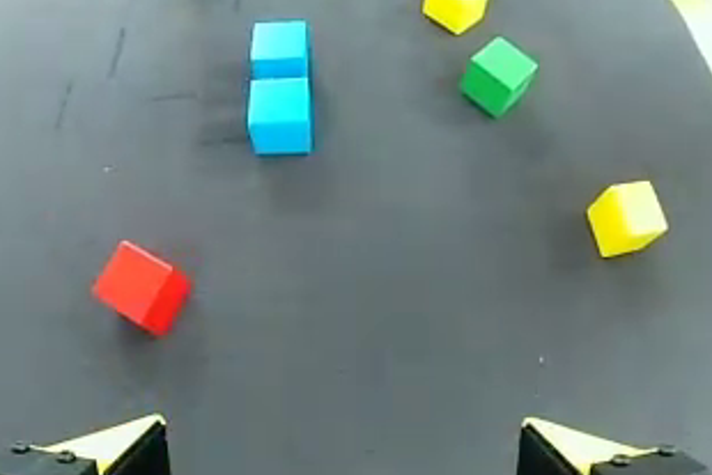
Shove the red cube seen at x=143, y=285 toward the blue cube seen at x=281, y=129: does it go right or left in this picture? right
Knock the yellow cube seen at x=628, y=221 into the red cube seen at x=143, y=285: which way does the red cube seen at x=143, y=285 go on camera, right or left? left
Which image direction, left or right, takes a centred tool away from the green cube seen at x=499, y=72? left
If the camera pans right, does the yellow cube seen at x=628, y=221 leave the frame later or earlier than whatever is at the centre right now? later
